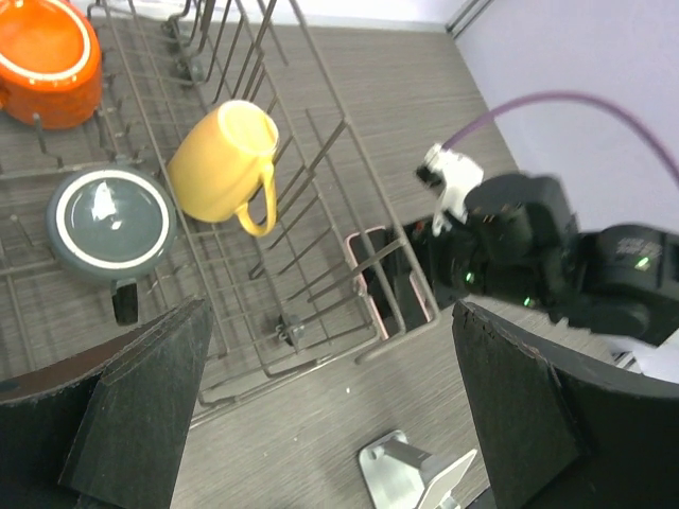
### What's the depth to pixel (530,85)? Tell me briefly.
The z-distance from the camera to pixel (530,85) is 30.4 in.

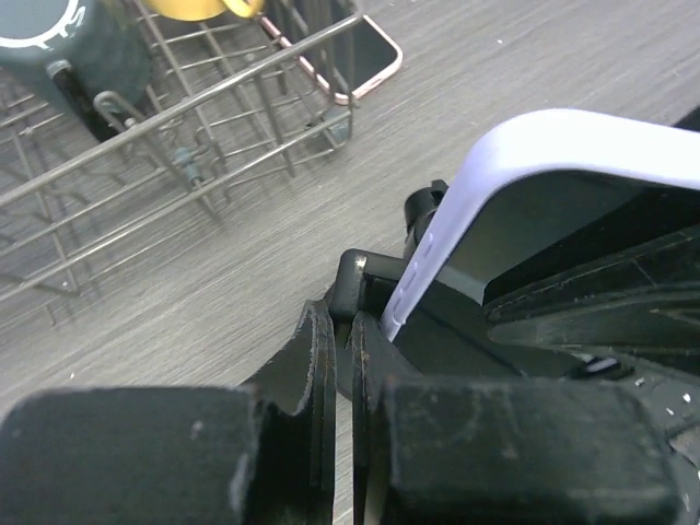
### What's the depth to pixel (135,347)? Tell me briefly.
The z-distance from the camera to pixel (135,347) is 12.8 in.

